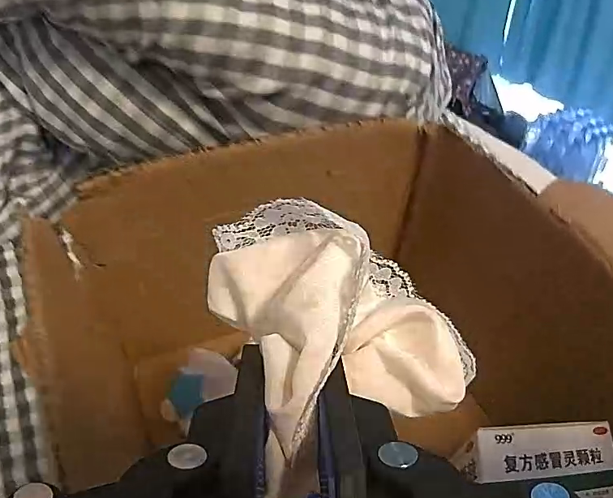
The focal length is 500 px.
Input: The surface at x=525, y=290 nearer to the lens than the surface at x=396, y=347? Write 1 for yes and 0 for no.
Output: 0
Input: depth of the surface at x=96, y=363
Answer in centimeters. Leave out the unit.
Output: 22.8
Input: Check whether the distance from the camera to the surface at x=18, y=332 is below 70 centimeters. Write 1 for yes and 0 for no.
Output: 1
